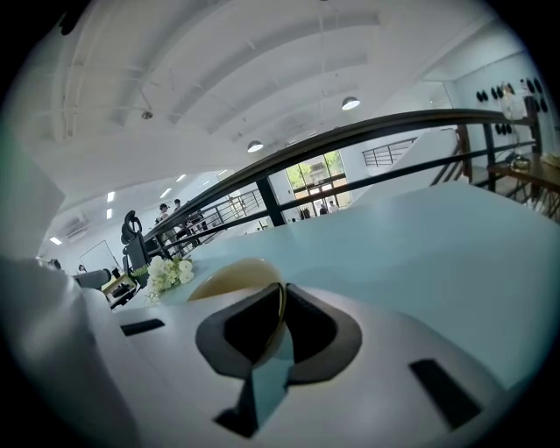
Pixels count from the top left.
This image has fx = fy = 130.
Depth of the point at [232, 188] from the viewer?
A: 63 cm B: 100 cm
A
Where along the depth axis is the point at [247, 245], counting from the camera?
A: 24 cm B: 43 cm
B
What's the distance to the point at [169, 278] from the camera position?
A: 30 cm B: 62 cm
A
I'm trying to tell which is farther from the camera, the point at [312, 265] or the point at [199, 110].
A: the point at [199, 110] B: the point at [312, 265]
A
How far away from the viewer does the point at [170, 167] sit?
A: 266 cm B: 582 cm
A
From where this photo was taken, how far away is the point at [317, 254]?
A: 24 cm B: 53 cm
A
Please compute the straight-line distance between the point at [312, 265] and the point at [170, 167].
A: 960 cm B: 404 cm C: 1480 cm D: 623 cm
B
